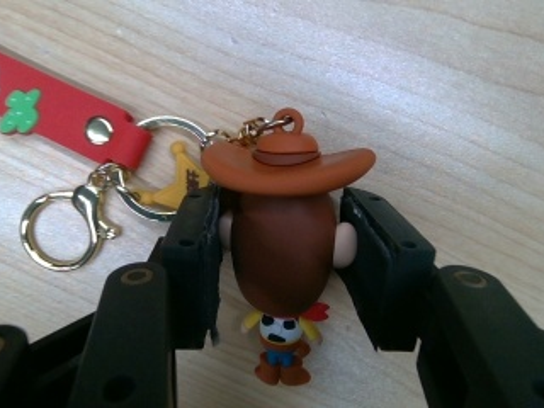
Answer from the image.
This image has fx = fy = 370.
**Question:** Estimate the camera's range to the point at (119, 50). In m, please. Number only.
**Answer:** 0.103

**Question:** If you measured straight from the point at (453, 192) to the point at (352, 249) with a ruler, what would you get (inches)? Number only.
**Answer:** 1.9

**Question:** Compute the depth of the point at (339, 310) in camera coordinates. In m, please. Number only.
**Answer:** 0.116

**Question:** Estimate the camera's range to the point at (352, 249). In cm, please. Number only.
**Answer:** 8.9

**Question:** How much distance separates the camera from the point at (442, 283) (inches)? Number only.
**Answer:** 2.8

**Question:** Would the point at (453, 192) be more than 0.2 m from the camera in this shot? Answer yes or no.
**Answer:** No.

